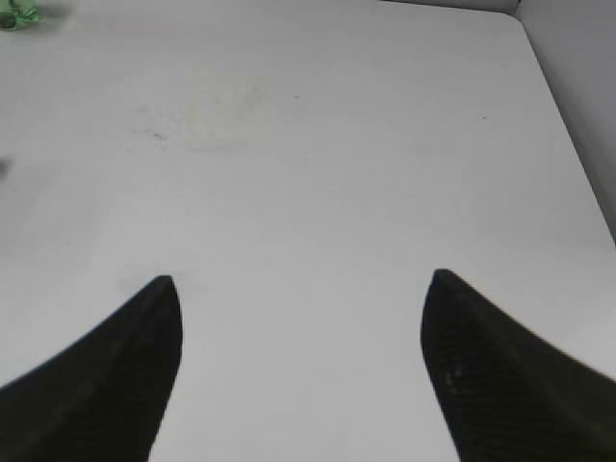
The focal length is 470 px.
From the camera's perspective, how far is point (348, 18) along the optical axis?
588 mm

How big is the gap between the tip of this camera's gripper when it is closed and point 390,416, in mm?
214

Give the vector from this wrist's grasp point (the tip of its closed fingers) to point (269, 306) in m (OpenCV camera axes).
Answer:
(-0.028, 0.041, 0.219)

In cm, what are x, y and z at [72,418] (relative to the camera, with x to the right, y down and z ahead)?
(-3.3, 2.8, 6.6)

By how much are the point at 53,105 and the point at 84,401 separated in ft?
1.48

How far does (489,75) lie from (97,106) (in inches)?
16.45

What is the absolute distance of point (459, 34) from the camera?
1.927 feet

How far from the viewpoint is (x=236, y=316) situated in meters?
0.33

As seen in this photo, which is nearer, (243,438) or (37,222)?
(243,438)

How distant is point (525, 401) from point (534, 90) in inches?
20.76

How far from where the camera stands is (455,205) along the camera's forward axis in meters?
0.41

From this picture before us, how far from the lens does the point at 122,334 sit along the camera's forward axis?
0.09 metres

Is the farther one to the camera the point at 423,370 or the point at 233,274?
the point at 233,274

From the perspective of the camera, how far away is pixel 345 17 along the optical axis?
23.18 inches

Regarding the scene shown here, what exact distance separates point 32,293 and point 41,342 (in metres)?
0.04

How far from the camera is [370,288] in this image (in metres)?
0.36

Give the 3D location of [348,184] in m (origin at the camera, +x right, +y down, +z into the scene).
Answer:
(0.034, -0.026, 0.419)

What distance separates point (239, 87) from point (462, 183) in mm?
243

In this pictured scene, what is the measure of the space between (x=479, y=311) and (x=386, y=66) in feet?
1.56

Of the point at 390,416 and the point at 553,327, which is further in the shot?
the point at 553,327

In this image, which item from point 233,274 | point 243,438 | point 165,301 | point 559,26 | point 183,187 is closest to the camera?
point 165,301

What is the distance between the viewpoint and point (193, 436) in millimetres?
284

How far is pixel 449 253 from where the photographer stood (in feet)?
1.25

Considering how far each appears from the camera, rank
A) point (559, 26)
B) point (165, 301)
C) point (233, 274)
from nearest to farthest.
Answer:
point (165, 301)
point (233, 274)
point (559, 26)

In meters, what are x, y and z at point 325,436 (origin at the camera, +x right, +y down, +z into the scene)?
(0.010, 0.136, 0.290)

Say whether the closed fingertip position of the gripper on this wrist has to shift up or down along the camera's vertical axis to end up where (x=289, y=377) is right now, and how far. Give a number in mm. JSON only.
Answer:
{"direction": "down", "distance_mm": 82}

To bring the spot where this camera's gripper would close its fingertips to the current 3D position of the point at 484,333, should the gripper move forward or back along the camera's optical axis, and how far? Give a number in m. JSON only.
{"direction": "back", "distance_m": 0.032}
